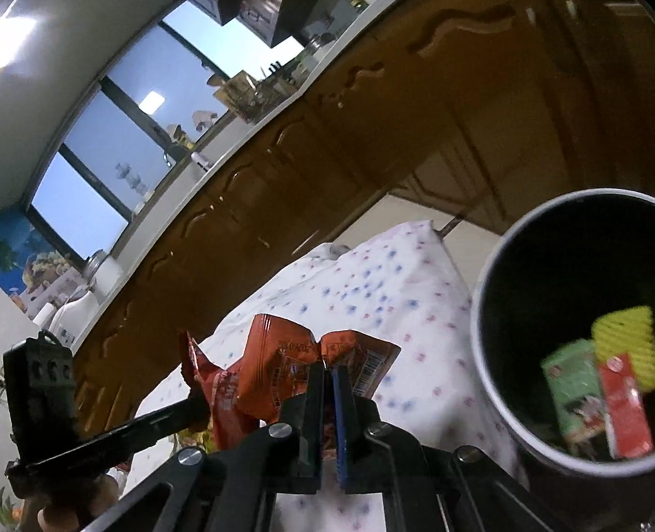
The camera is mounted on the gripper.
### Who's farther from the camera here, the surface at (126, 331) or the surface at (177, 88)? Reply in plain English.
Of the two, the surface at (126, 331) and the surface at (177, 88), the farther is the surface at (177, 88).

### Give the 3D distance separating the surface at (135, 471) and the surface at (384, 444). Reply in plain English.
From the surface at (135, 471) to the surface at (384, 444) it is 26.7 inches.

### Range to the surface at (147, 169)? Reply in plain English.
The depth of the surface at (147, 169) is 73.0 inches.

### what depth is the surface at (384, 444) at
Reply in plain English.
The surface at (384, 444) appears at a camera distance of 2.7 inches.

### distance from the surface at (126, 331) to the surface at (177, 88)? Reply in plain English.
As the crow flies, the surface at (126, 331) to the surface at (177, 88) is 69.4 inches.

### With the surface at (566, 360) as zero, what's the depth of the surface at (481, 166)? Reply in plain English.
From the viewpoint, the surface at (481, 166) is farther than the surface at (566, 360) by approximately 19.3 inches.

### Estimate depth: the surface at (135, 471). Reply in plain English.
The scene depth at the surface at (135, 471) is 16.3 inches.

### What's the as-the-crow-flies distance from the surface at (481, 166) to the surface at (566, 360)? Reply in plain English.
As the crow flies, the surface at (481, 166) to the surface at (566, 360) is 24.8 inches.

